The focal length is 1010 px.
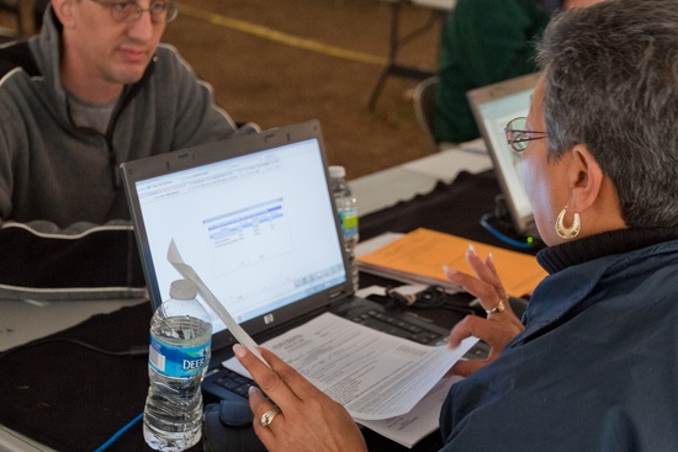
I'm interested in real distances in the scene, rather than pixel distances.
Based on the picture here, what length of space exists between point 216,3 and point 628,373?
949 centimetres

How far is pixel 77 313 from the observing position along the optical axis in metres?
1.74

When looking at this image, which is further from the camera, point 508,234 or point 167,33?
point 167,33

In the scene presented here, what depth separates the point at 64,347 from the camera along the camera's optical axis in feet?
5.24

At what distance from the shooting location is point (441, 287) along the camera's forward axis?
1883 mm

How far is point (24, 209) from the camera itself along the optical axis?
2.05m

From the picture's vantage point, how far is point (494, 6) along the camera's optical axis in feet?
11.2

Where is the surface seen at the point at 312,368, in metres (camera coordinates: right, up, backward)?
(-0.04, -0.21, -1.51)

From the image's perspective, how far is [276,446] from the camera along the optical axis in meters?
1.21

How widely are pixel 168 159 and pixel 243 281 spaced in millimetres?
236

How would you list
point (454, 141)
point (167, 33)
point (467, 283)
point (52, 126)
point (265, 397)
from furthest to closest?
point (167, 33)
point (454, 141)
point (52, 126)
point (467, 283)
point (265, 397)

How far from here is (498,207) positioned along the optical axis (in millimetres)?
2304

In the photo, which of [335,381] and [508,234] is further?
[508,234]

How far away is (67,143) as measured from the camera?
209 cm

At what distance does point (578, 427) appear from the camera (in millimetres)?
945

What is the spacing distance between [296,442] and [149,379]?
0.30m

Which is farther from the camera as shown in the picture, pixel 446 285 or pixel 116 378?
pixel 446 285

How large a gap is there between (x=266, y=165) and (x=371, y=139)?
4061mm

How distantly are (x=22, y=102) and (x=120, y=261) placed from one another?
448 millimetres

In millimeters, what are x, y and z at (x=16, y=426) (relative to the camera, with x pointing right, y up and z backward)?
(-434, -271, -1366)

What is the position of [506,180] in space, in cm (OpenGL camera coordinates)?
(37, 10, -219)

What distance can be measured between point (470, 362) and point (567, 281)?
1.53ft

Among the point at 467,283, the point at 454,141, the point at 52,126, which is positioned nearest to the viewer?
the point at 467,283
